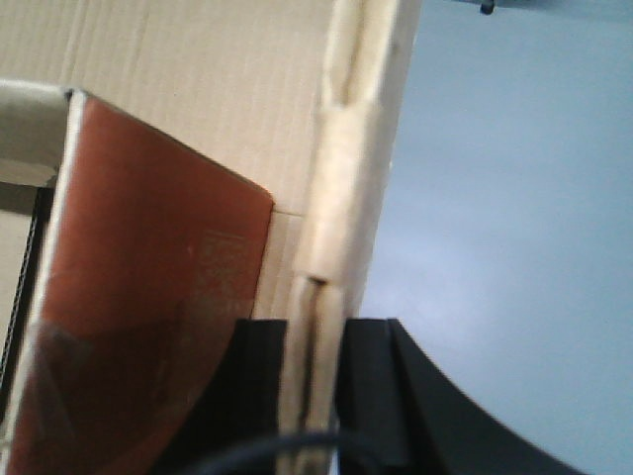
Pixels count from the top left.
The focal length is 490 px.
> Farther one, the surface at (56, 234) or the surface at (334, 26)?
surface at (56, 234)
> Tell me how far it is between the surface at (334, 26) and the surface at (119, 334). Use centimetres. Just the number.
11.1
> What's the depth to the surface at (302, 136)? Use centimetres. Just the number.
25.9
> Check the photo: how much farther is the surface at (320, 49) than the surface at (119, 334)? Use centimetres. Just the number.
11.1
